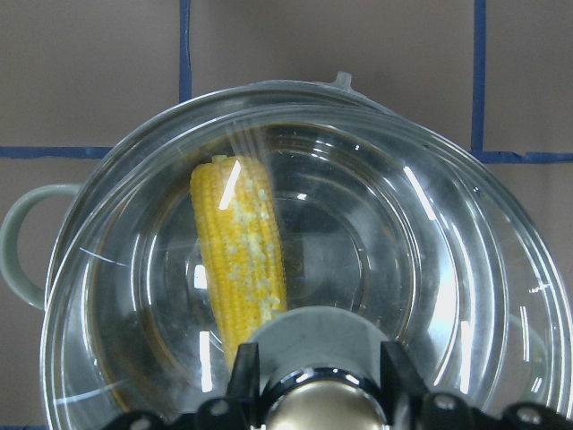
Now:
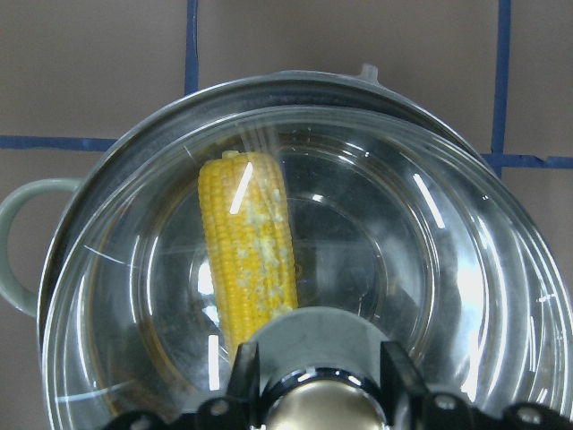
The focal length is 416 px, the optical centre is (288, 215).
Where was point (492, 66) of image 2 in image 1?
[469, 68]
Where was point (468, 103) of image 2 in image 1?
[447, 104]
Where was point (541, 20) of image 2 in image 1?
[515, 23]
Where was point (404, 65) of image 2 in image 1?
[385, 70]
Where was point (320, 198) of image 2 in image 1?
[305, 197]
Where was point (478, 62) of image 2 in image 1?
[455, 65]
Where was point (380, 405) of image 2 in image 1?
on the gripper
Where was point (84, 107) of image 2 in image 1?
[86, 119]
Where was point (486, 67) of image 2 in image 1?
[463, 70]
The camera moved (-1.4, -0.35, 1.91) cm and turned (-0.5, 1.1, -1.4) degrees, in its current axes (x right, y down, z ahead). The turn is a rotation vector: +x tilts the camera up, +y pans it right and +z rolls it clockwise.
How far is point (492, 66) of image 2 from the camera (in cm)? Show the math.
In image 1: (469, 68)
Lens distortion: small
Corrected for the turn = (469, 68) rotated by (0.5, -1.1, 1.4) degrees = (464, 69)
Parallax in x = 464 − 492 = -28 px
Pixels from centre = 464 − 288 = 176 px
Depth = (focal length × move right − pixels from centre × move ahead) / parallax = (416 × (-1.4) − 176 × 1.91) / (-28) = (-582.4 − 336.16) / (-28) = -918.56 / (-28) = 32.8 cm
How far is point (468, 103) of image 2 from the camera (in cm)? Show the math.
In image 1: (447, 104)
Lens distortion: small
Corrected for the turn = (447, 104) rotated by (0.5, -1.1, 1.4) degrees = (441, 105)
Parallax in x = 441 − 468 = -27 px
Pixels from centre = 441 − 288 = 153 px
Depth = (focal length × move right − pixels from centre × move ahead) / parallax = (416 × (-1.4) − 153 × 1.91) / (-27) = (-582.4 − 292.23) / (-27) = -874.63 / (-27) = 32.4 cm
